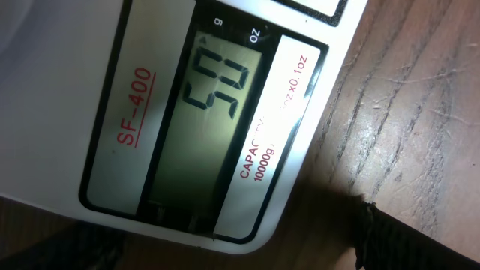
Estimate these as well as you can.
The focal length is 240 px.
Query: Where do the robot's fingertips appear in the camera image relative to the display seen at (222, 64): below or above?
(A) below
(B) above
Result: (A)
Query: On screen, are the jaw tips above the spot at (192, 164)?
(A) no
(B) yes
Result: (A)
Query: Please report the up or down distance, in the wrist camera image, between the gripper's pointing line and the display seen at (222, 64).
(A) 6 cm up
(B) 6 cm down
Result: (A)
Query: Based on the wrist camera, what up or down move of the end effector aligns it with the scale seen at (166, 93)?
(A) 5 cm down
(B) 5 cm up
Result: (B)
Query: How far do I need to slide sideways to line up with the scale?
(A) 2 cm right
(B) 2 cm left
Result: (B)
